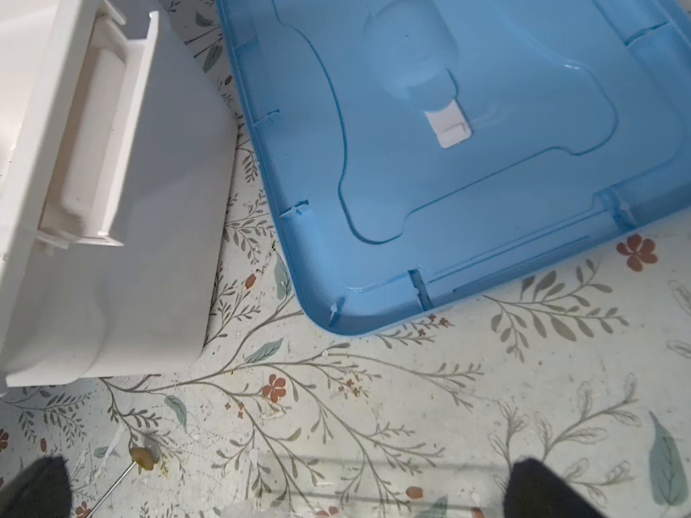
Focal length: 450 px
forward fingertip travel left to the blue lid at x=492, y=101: 21.2 cm.
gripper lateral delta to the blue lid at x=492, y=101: Right by 12.7 cm.
